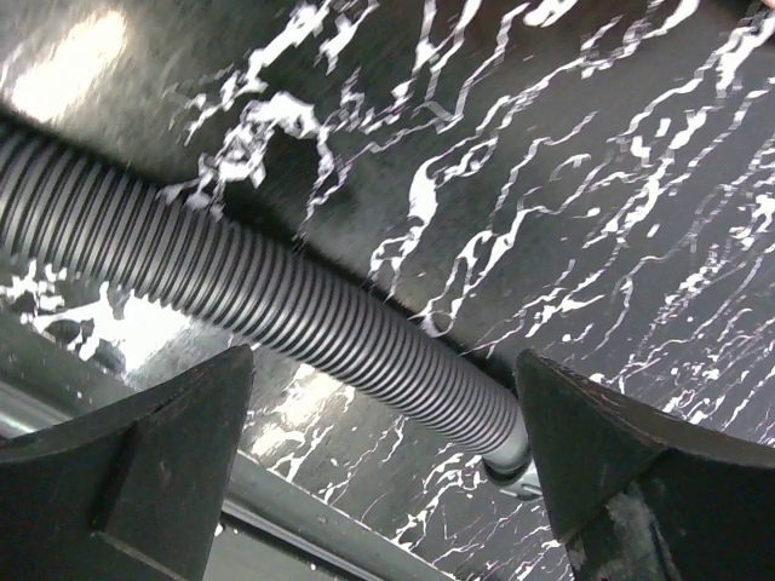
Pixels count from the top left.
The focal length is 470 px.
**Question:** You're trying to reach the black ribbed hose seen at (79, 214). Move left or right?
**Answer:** left

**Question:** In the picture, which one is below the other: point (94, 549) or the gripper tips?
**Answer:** point (94, 549)

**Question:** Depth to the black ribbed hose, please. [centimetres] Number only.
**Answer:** 17.9

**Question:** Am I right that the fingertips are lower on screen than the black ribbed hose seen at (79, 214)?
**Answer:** yes

